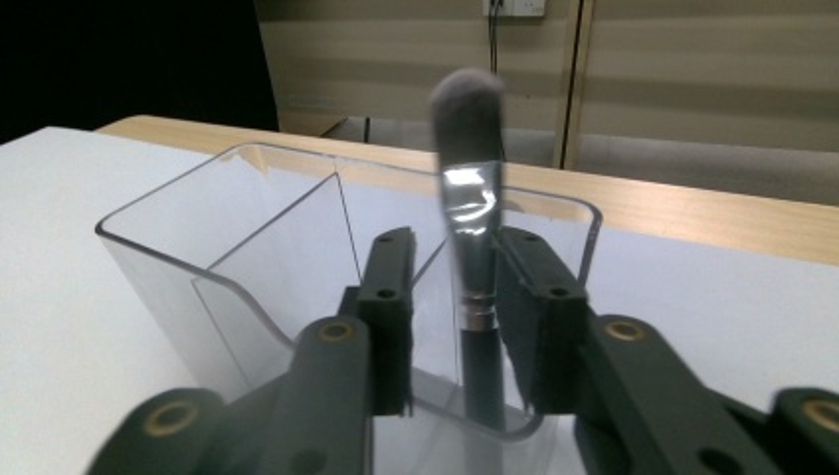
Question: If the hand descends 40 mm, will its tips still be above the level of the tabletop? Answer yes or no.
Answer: Yes.

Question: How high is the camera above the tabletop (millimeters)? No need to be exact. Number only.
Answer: 161

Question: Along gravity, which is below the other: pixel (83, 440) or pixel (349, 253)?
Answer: pixel (83, 440)

